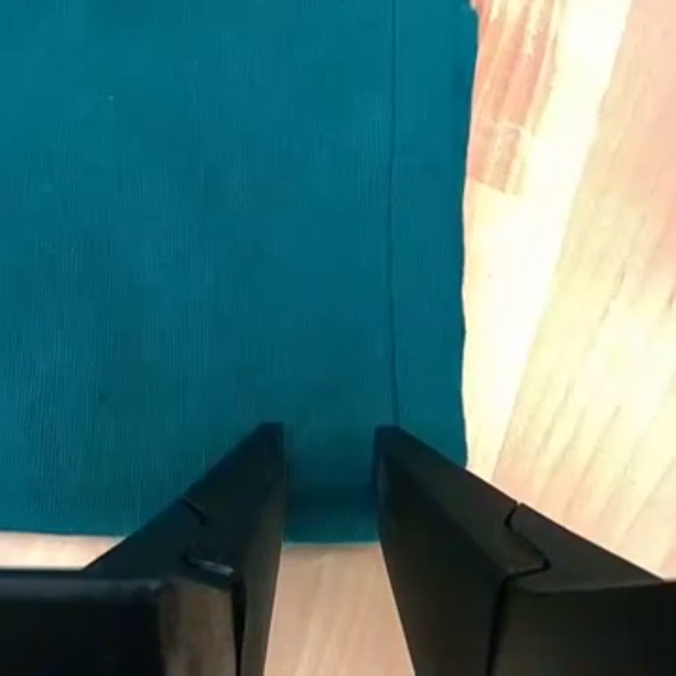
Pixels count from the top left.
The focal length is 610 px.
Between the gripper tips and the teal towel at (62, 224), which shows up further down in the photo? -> the gripper tips
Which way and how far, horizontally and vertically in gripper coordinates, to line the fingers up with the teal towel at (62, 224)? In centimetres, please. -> left: 4.9 / up: 3.7
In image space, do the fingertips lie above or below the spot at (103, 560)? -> above
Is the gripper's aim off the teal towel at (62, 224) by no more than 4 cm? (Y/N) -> N
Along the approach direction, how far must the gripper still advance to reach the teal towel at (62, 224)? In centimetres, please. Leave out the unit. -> 1.9
